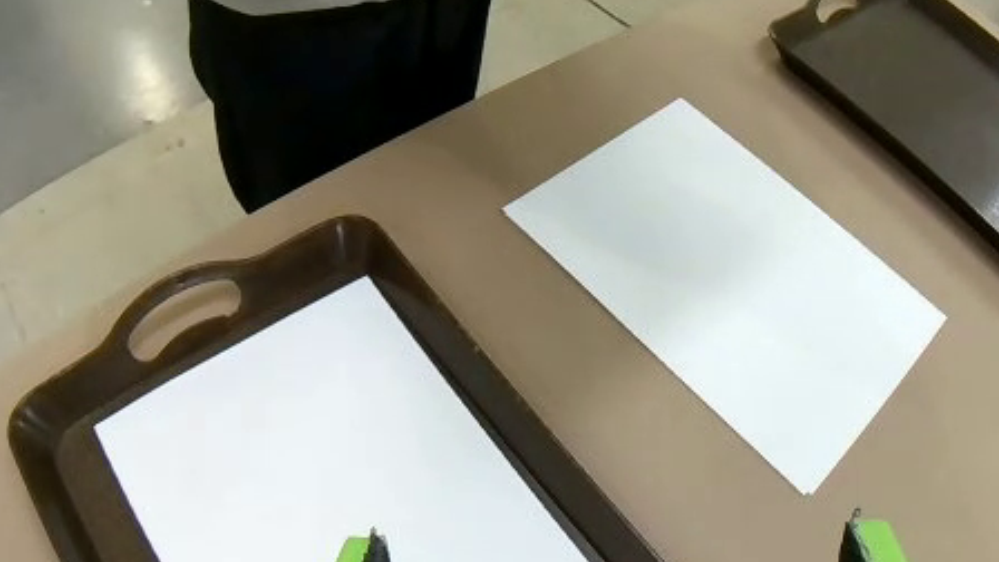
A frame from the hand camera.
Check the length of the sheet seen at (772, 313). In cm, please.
~29.7 cm

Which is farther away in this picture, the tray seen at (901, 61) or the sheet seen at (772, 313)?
the tray

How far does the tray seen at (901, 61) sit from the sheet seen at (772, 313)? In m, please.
~0.384 m

